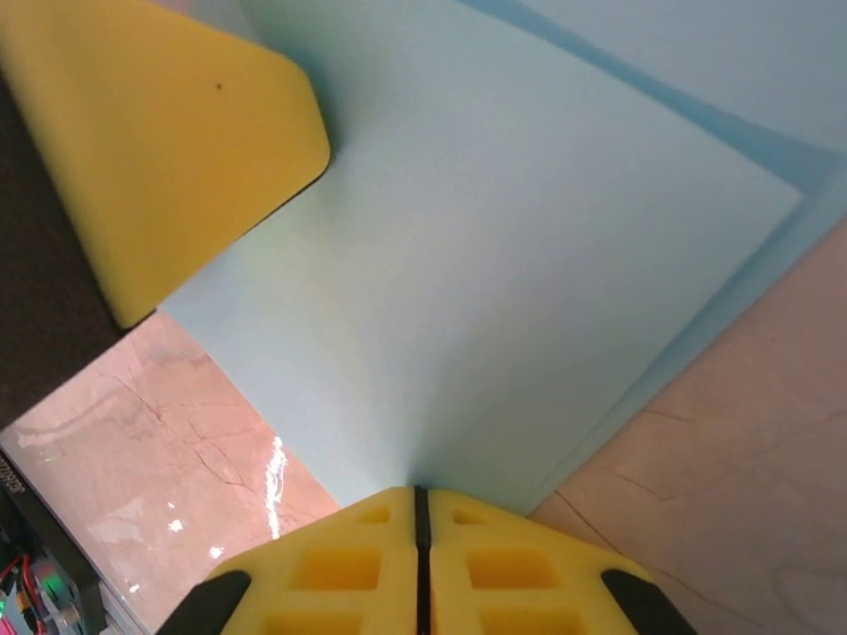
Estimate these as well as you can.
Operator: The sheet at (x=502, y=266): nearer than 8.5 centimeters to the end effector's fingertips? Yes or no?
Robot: yes
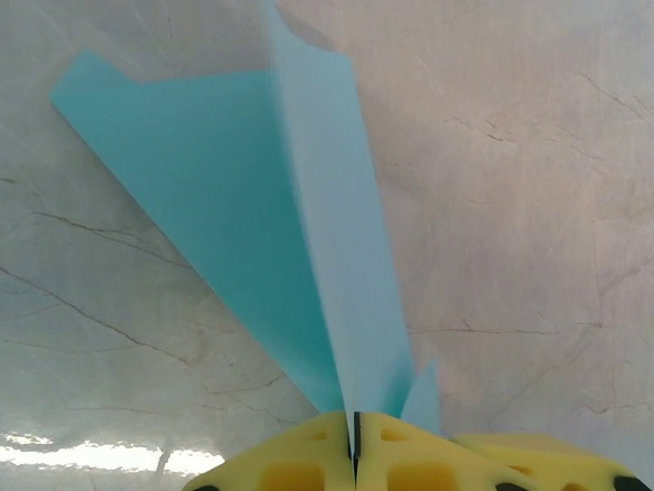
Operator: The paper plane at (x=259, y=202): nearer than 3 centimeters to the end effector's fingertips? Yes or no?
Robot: no
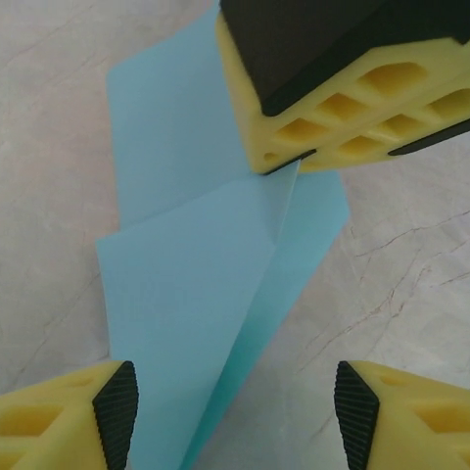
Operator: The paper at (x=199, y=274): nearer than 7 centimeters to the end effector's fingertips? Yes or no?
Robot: yes
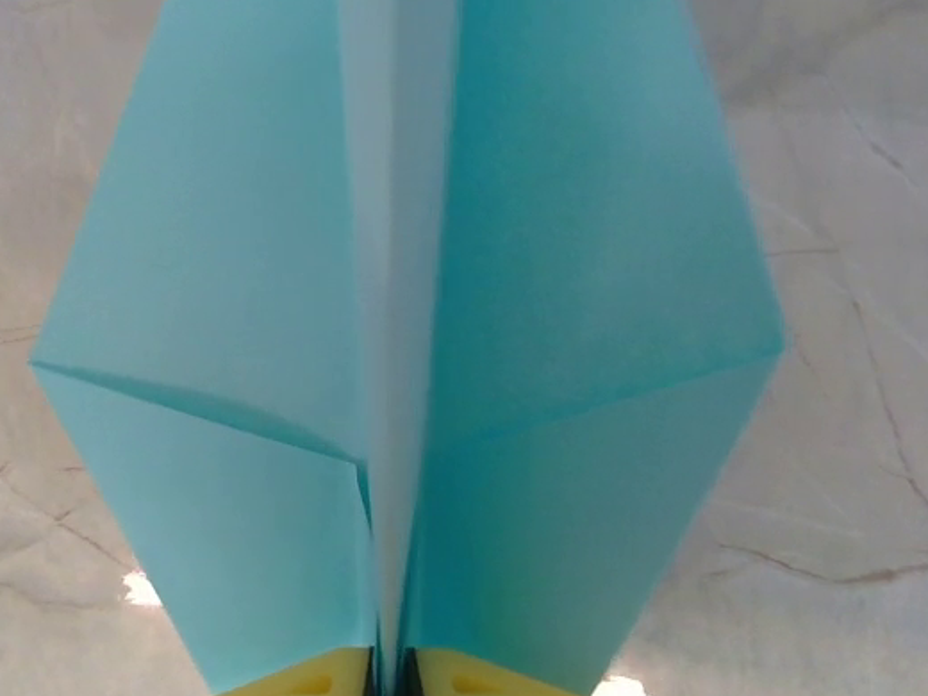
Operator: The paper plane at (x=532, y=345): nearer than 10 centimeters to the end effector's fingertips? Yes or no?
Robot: yes
